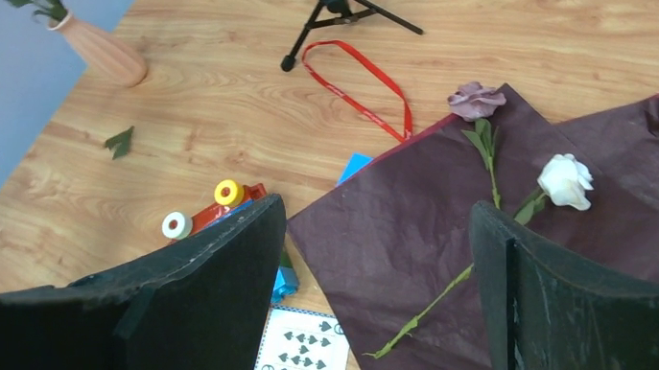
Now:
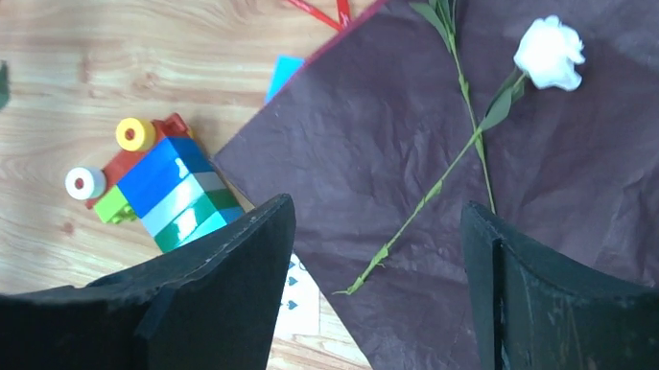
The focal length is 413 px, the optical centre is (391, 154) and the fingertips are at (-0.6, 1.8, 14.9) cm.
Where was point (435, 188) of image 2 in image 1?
[463, 274]
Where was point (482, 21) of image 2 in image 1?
[515, 150]
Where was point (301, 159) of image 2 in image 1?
[356, 235]
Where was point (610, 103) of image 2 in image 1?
[612, 225]
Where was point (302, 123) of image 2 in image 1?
[362, 206]
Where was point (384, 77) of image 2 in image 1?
[433, 181]
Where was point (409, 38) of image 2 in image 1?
[456, 155]
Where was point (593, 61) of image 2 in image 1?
[600, 192]
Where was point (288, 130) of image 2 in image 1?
[350, 210]
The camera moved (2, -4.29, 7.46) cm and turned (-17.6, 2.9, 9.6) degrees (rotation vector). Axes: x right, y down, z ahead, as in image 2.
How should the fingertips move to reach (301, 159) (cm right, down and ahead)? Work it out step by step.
Match in image 1: (356, 235)
Lens distortion: small
Without the rotation = (356, 235) rotated by (17.6, -2.9, -9.6) degrees = (339, 114)
Parallax in y = 114 - 159 = -45 px
Pixels from centre = 114 - 154 = -40 px
Depth = (focal length · move down - pixels from centre · move ahead) / parallax = (413 · (-4.29) - (-40) · 7.46) / (-45) = (-1771.77 - (-298.4)) / (-45) = -1473.37 / (-45) = 32.7 cm
Right of the camera = (x - centre x) · depth / focal length = (301 - 391) · 32.7 / 413 = -7.1 cm
Down from the camera = (y - centre y) · depth / focal length = (159 - 154) · 32.7 / 413 = 0.4 cm
Offset = (right, down, depth) - fingertips = (-7.1, 0.4, 32.7) - (-0.6, 1.8, 14.9) = (-6.5, -1.4, 17.8) cm
Would closing now pinch that exact spot? no
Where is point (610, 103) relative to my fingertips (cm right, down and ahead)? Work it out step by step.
Match in image 1: (612, 225)
Lens distortion: small
Without the rotation = (612, 225) rotated by (17.6, -2.9, -9.6) degrees = (585, 62)
Parallax in y = 62 - 103 = -41 px
Pixels from centre = 62 - 154 = -92 px
Depth = (focal length · move down - pixels from centre · move ahead) / parallax = (413 · (-4.29) - (-92) · 7.46) / (-41) = (-1771.77 - (-686.32)) / (-41) = -1085.45 / (-41) = 26.5 cm
Right of the camera = (x - centre x) · depth / focal length = (610 - 391) · 26.5 / 413 = 14.1 cm
Down from the camera = (y - centre y) · depth / focal length = (103 - 154) · 26.5 / 413 = -3.3 cm
Offset = (right, down, depth) - fingertips = (14.1, -3.3, 26.5) - (-0.6, 1.8, 14.9) = (14.7, -5.1, 11.6) cm
Would closing now pinch that exact spot? no
